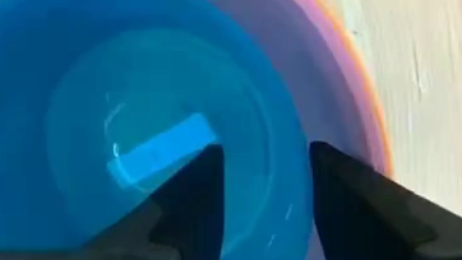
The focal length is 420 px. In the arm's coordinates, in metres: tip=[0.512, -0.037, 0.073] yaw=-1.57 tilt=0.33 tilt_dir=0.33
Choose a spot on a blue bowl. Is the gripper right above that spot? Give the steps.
Blue bowl: at (89, 122)
Where the gripper would land: (272, 143)
Error right in the picture ≈ -0.068 m
Error up in the picture ≈ 0.006 m
Picture right, in the arm's axes = (cos(yaw), sin(yaw)) = (cos(-1.57), sin(-1.57)) = (0.001, -1.000)
Picture up, in the arm's axes = (-sin(yaw), cos(yaw)) = (1.000, 0.001)
Move = error right * picture right + error up * picture up = -0.068 * (0.001, -1.000) + 0.006 * (1.000, 0.001) = (0.006, 0.068) m
Goal = tip + move = (0.512, -0.037) + (0.006, 0.068) = (0.518, 0.031) m
Length of the move = sqrt(0.006^2 + 0.068^2) = 0.068 m
Lined up (within 0.02 m)? 0.068 >= 0.02, so no
